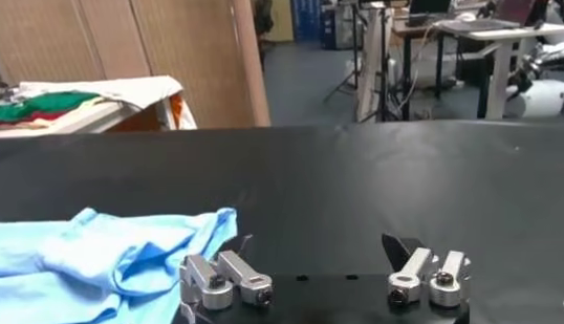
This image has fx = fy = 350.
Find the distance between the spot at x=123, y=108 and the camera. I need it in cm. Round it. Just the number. 106
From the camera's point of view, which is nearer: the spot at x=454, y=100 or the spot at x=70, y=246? spot at x=70, y=246
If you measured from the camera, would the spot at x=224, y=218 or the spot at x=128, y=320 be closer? spot at x=128, y=320
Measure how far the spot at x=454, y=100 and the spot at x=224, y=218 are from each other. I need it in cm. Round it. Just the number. 314
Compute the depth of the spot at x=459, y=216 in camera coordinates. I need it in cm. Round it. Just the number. 35
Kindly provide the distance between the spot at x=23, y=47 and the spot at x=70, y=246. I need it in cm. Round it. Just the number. 223
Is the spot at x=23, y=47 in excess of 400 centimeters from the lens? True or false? false
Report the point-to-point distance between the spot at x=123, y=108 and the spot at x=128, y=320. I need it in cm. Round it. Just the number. 90
